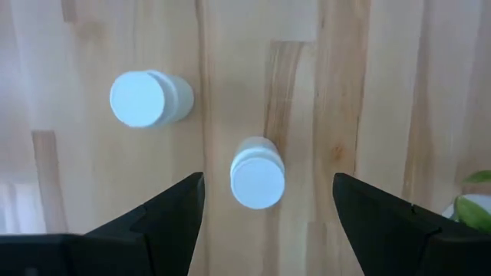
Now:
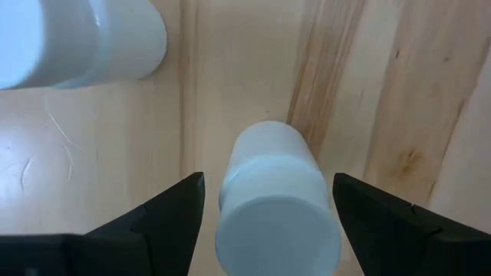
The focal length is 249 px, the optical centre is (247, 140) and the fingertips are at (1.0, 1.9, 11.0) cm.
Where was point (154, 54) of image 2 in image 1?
[189, 107]
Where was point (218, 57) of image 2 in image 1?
[222, 105]
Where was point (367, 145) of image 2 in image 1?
[312, 145]
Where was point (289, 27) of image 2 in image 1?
[258, 87]
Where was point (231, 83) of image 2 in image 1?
[230, 118]
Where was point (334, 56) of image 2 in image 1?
[284, 98]
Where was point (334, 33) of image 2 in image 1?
[283, 87]
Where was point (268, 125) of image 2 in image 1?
[254, 138]
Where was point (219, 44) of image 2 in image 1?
[222, 98]
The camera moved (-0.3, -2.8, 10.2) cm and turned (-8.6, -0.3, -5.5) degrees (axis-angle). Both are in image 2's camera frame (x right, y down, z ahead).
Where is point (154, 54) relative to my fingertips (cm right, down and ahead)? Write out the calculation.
Match in image 1: (189, 107)
Lens distortion: small
Without the rotation = (189, 107) rotated by (8.6, 0.3, 5.5) degrees = (194, 62)
Shift in x = 194 - 154 = 40 px
Pixels from centre = 194 - 247 = -53 px
Depth = (focal length * move right - pixels from centre * move ahead) / shift = (249 * (-0.3) - (-53) * 10.2) / 40 = (-74.7 - (-540.6)) / 40 = 465.9 / 40 = 11.6 cm
Right of the camera = (x - centre x) * depth / focal length = (154 - 247) * 11.6 / 249 = -4.3 cm
Down from the camera = (y - centre y) * depth / focal length = (54 - 140) * 11.6 / 249 = -4.0 cm
From the fingertips = (right, down, depth) - fingertips = (-4.3, -4.0, 11.6) - (1.0, 1.9, 11.0) = (-5.3, -5.9, 0.6) cm
If I closed now, would that point be between the fingertips? no
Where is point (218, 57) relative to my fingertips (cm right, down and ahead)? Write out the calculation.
Match in image 1: (222, 105)
Lens distortion: small, but the shift is too small to rely on once the turn is undone
Depth ≈ 13.3 cm
Right of the camera = (x - centre x) * depth / focal length = (218 - 247) * 13.3 / 249 = -1.5 cm
Down from the camera = (y - centre y) * depth / focal length = (57 - 140) * 13.3 / 249 = -4.4 cm
From the fingertips = (right, down, depth) - fingertips = (-1.5, -4.4, 13.3) - (1.0, 1.9, 11.0) = (-2.5, -6.3, 2.3) cm
If I closed now, would that point be between the fingertips? no
